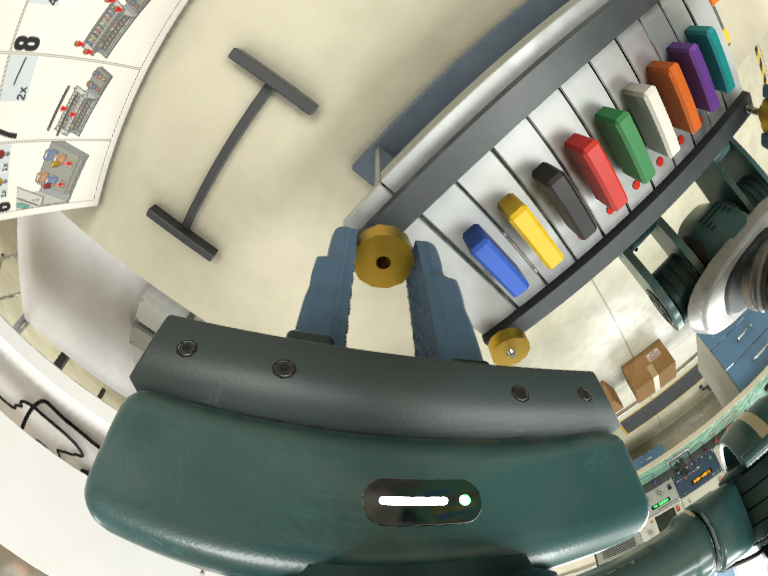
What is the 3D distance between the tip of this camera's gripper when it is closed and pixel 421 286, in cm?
3.8

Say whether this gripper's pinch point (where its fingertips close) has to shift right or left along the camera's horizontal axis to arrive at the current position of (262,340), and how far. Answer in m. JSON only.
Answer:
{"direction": "left", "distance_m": 0.024}

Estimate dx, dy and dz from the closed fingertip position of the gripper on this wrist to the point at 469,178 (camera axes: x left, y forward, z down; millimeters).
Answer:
(-45, 6, -40)

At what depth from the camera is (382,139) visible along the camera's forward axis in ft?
0.810

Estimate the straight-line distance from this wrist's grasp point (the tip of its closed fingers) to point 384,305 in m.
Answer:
0.208

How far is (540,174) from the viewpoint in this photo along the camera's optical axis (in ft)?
0.476

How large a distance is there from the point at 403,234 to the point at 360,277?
27mm

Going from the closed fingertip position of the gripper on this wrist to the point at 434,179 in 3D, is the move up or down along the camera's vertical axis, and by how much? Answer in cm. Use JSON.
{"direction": "up", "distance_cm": 3.6}

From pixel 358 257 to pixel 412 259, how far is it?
0.024 metres

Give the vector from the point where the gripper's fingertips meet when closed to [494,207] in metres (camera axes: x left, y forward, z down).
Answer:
(-0.061, 0.016, -0.027)

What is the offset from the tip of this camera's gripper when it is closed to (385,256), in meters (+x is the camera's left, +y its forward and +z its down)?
(-0.001, 0.001, 0.002)

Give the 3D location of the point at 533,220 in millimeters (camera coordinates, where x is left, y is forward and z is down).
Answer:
(-74, 147, -34)

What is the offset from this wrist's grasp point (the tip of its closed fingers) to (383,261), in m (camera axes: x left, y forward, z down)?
(0.000, -0.002, 0.005)

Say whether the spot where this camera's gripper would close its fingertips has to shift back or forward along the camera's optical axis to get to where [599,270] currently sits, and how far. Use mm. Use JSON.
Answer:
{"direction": "forward", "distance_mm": 31}

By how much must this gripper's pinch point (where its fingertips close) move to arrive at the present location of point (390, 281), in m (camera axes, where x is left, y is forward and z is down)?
(-0.004, -0.004, 0.014)

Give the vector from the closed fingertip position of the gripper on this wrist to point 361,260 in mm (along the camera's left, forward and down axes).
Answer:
(9, -10, 5)

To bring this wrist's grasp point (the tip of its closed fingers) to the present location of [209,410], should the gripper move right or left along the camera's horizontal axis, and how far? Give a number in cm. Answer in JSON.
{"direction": "left", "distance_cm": 2.9}

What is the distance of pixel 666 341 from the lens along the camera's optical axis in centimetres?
163.5

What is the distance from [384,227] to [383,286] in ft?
0.090

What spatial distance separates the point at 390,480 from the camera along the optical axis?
0.044 meters
